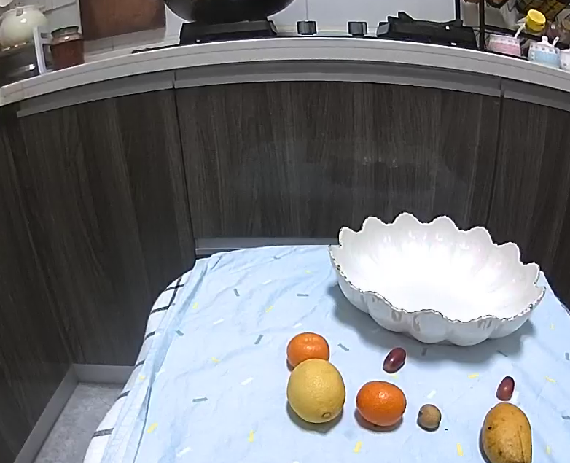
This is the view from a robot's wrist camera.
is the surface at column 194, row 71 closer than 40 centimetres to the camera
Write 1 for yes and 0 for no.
0
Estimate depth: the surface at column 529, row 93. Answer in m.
0.729
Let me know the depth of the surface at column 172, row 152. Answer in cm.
82.6
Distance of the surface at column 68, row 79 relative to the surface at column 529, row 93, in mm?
844
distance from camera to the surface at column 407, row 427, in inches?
14.9
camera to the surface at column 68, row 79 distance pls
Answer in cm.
75.1
